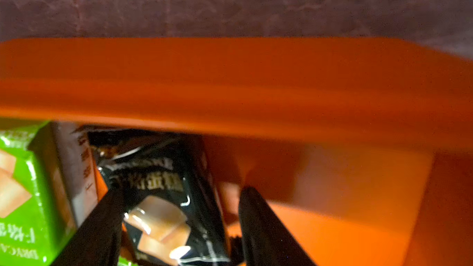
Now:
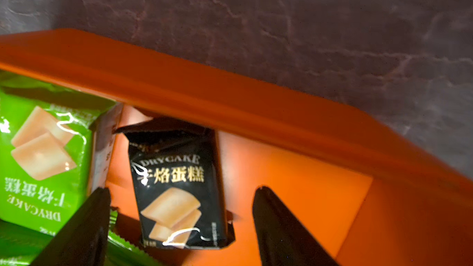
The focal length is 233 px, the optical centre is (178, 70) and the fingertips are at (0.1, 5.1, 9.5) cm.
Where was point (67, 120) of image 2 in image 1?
[3, 144]
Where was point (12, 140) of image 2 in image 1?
out of view
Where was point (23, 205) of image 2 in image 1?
[0, 246]
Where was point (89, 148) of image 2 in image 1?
[40, 171]
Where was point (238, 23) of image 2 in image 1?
out of view
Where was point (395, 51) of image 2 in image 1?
out of view
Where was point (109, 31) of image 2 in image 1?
[52, 29]
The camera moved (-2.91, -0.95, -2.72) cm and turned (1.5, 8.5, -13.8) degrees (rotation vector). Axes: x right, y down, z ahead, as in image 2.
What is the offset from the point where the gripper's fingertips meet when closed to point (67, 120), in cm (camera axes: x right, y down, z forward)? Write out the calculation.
Same point in image 1: (3, 144)
Lens distortion: small
With the camera's turn undone = (3, 144) rotated by (-1.5, -8.5, 13.8) degrees = (-76, 107)
Shift in x = -76 - 67 = -143 px
Pixels from centre = -76 - 178 = -254 px
Depth = (focal length × move right - pixels from centre × move ahead) / shift = (233 × (-2.91) - (-254) × (-2.72)) / (-143) = (-678.03 - 690.88) / (-143) = -1368.91 / (-143) = 9.6 cm
Right of the camera ≈ -4.6 cm
Down from the camera ≈ 1.9 cm
From the fingertips = (right, down, depth) - fingertips = (-4.6, 1.9, 9.6) - (0.1, 5.1, 9.5) = (-4.7, -3.2, 0.1) cm
Between the fingers? no
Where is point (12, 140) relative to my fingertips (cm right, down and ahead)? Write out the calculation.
Same point in image 1: out of view, so can't triangulate
Estimated depth ≈ 10.3 cm
Right of the camera ≈ -7.3 cm
Down from the camera ≈ 2.9 cm
From the fingertips = (right, down, depth) - fingertips = (-7.3, 2.9, 10.3) - (0.1, 5.1, 9.5) = (-7.4, -2.2, 0.8) cm
Between the fingers? no
